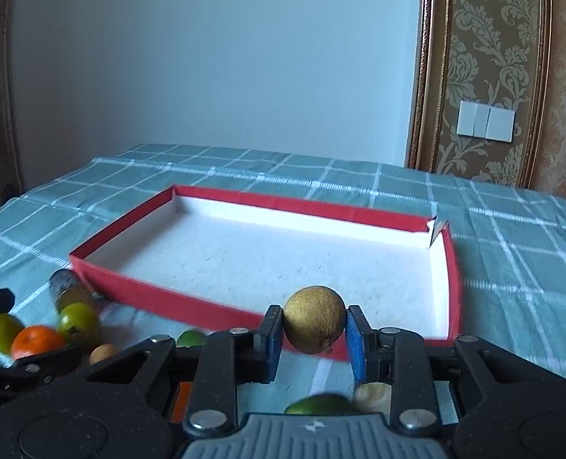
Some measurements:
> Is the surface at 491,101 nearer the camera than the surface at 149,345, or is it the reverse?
surface at 149,345
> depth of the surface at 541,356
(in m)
0.212
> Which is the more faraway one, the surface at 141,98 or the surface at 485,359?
surface at 141,98
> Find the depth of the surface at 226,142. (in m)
0.948
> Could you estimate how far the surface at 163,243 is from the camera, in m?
0.366
